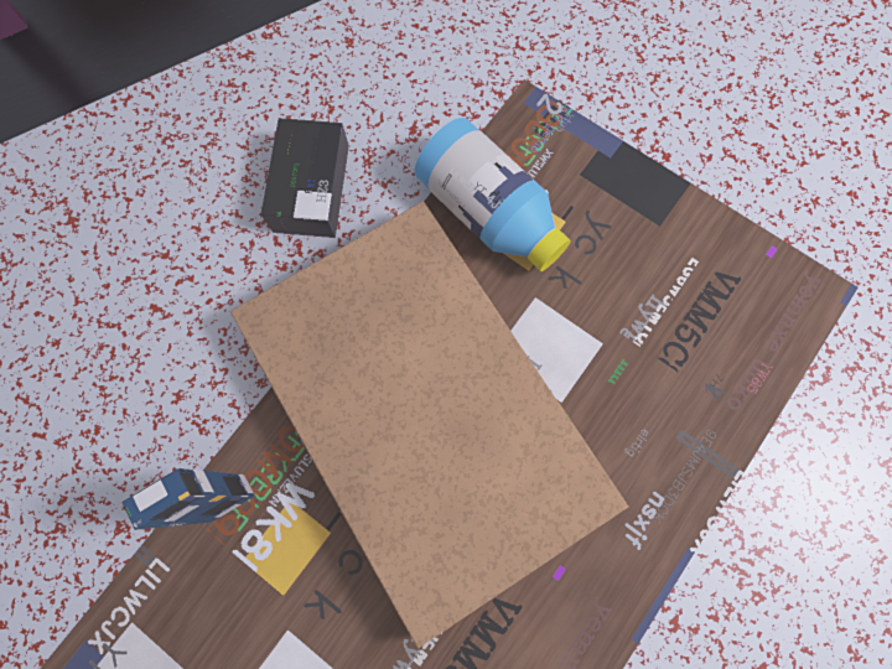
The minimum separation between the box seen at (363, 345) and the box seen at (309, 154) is 0.026 m.
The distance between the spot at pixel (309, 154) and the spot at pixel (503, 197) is 0.151 m.
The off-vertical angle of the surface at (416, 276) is 90 deg.
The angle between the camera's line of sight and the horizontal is 75 deg.
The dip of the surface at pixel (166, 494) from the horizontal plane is 0 deg.
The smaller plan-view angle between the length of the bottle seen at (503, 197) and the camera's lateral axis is 47 deg.
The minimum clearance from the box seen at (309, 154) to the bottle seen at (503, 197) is 0.058 m.
